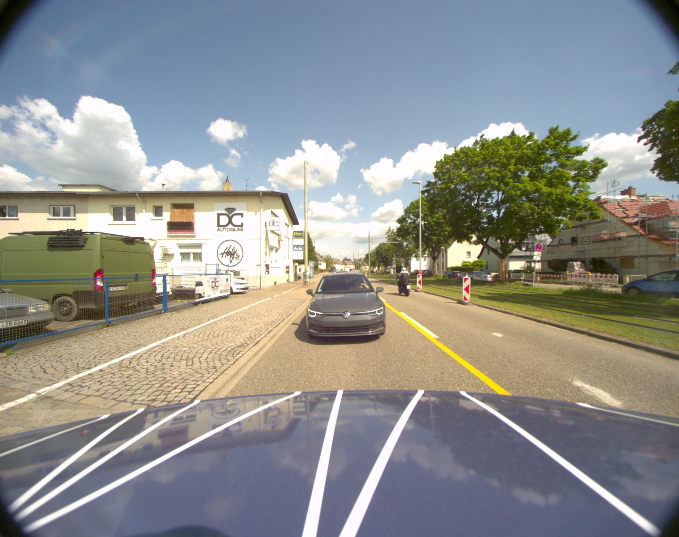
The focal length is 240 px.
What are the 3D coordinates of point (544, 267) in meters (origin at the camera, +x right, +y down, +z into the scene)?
(29.34, -0.53, 34.41)

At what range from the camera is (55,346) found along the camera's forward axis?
510 cm

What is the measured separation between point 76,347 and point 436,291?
16.9m

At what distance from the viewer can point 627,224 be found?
2435 centimetres

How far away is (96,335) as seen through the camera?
19.4 ft

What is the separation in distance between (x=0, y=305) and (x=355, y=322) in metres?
6.26

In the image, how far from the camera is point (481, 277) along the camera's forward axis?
27.0 metres

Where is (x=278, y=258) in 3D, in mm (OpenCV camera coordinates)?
(-5819, -1174, 22346)

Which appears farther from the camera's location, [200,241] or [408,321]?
[200,241]

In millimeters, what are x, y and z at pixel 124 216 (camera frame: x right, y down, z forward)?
(-16358, -4161, 18047)

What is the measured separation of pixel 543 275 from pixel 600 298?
1734 centimetres

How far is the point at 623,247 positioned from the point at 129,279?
39888mm

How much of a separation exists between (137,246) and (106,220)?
14895 mm

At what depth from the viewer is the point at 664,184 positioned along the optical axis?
34.1ft

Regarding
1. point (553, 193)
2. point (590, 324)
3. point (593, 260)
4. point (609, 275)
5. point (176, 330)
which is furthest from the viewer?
point (593, 260)

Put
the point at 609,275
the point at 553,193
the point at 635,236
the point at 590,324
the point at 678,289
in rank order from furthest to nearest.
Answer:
1. the point at 635,236
2. the point at 609,275
3. the point at 553,193
4. the point at 678,289
5. the point at 590,324

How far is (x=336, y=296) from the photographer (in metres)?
7.14

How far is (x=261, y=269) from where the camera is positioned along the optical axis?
17.9 metres

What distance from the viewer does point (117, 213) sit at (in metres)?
18.4

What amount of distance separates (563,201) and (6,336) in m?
28.0

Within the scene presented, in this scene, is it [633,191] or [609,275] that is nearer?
[609,275]

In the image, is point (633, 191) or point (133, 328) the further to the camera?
point (633, 191)

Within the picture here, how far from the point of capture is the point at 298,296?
14639 mm
